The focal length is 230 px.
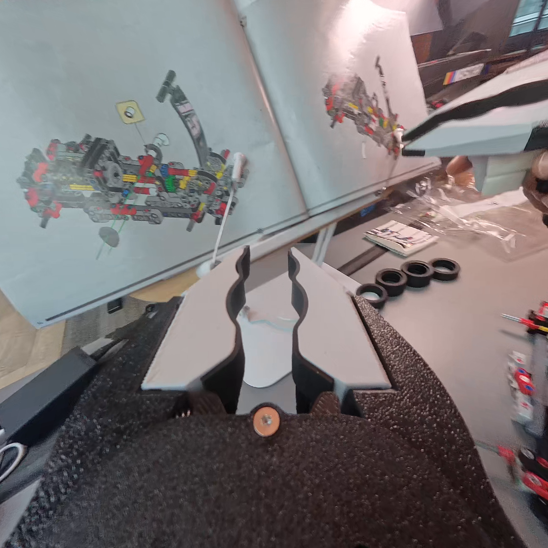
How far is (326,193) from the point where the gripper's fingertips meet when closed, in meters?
0.095

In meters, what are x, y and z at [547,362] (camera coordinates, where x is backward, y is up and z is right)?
(-0.228, -0.087, 0.271)

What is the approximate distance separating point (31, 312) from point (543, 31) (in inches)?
210.89

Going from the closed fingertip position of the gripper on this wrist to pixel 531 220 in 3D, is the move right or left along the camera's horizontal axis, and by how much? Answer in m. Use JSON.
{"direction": "right", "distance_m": 0.445}

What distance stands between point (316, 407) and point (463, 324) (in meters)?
0.323

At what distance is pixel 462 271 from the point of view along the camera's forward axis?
0.356m

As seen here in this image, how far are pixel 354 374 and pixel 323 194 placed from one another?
0.584ft

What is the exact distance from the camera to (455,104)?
0.519 feet

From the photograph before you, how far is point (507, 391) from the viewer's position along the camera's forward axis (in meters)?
0.223

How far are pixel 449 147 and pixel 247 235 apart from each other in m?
0.157

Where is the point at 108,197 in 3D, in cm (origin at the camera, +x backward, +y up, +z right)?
(-16.6, 5.6, -12.0)

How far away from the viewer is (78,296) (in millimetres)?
172

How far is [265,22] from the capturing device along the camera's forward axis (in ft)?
0.601

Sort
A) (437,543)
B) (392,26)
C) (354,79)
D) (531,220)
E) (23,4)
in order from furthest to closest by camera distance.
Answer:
(531,220) > (392,26) > (354,79) > (23,4) > (437,543)

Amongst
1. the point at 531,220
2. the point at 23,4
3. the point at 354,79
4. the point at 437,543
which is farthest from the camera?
the point at 531,220

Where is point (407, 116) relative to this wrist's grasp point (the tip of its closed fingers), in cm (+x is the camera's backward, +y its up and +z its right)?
(-13.6, 18.4, 16.7)

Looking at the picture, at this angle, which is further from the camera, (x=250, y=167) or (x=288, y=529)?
(x=250, y=167)

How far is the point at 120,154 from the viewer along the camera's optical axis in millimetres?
166

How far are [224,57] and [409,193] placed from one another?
0.471 m

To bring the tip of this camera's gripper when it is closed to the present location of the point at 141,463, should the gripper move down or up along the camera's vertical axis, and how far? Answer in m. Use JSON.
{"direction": "down", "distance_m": 0.052}

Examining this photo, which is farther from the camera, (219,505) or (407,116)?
(407,116)

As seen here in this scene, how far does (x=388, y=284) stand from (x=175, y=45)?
0.343m

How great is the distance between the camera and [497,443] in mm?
195

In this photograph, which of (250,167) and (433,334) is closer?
(250,167)

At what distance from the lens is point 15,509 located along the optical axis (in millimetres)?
221

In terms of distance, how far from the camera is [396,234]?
1.487ft

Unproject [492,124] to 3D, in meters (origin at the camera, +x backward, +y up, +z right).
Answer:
(-0.136, 0.089, 0.129)
